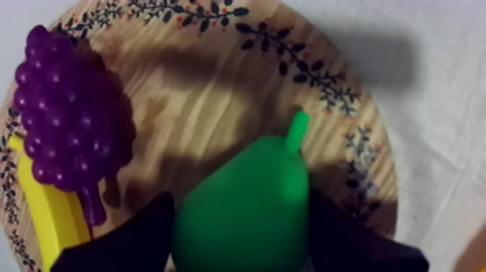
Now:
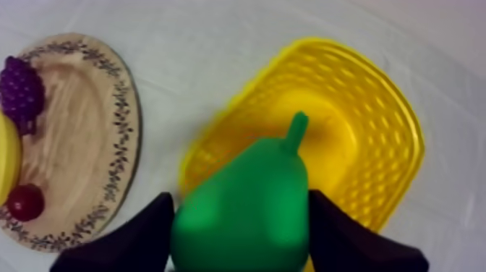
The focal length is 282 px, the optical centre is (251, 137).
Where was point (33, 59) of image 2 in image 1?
[94, 32]
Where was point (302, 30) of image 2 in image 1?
out of view
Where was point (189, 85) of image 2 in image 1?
[466, 143]
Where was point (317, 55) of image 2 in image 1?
out of view
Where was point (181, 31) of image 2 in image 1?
[449, 27]
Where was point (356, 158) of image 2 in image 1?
out of view
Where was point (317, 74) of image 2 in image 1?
out of view
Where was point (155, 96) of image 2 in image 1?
[414, 160]
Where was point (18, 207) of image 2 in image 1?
out of view
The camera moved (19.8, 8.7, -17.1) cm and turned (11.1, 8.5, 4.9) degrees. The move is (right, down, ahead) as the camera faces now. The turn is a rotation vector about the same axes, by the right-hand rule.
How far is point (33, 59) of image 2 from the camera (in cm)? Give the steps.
Match in image 1: (94, 32)
Lens distortion: too large to triangulate
Estimated depth ≈ 31.8 cm
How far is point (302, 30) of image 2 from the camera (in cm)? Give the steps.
Match in image 1: out of view, so can't triangulate
Estimated depth ≈ 36.2 cm
